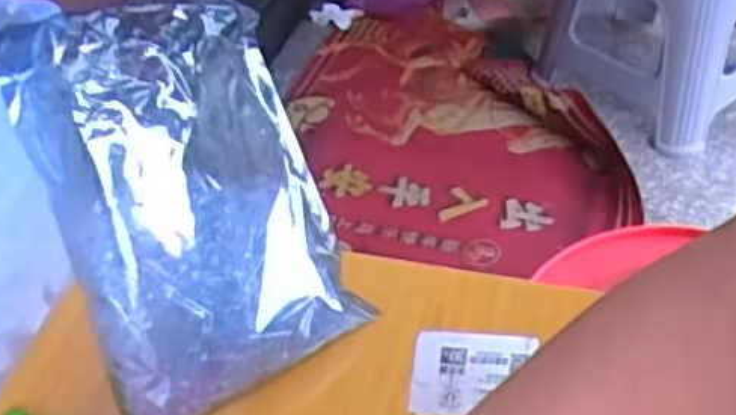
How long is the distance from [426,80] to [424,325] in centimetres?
105.3

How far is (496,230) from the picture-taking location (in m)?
1.18

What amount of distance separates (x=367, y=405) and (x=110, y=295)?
128mm

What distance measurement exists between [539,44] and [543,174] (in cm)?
29.8

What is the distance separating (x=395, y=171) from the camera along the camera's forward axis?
1286 mm

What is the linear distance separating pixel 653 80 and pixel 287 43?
63.9 cm

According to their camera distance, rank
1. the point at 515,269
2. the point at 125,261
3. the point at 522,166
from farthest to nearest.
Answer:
the point at 522,166 > the point at 515,269 > the point at 125,261

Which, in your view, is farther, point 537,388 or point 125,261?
point 125,261

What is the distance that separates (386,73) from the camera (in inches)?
58.13

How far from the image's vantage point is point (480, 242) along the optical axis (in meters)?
1.17

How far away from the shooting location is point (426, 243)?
1163 mm

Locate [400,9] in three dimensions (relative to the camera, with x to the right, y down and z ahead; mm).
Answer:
(58, -351, 1550)

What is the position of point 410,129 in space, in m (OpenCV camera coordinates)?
(0.066, -0.121, 1.343)

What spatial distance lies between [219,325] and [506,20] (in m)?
1.20

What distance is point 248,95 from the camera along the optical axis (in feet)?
1.34

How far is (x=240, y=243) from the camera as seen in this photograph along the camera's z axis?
0.40m

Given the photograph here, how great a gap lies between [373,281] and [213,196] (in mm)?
95

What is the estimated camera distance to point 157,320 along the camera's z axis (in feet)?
1.25

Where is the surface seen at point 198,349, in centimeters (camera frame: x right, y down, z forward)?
(-7.2, 6.0, 38.6)

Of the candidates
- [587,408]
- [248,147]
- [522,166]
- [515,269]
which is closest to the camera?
[587,408]

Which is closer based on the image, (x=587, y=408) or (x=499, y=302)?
(x=587, y=408)

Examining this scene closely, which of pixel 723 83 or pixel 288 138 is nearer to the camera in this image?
pixel 288 138

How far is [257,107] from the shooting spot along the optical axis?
0.41 m
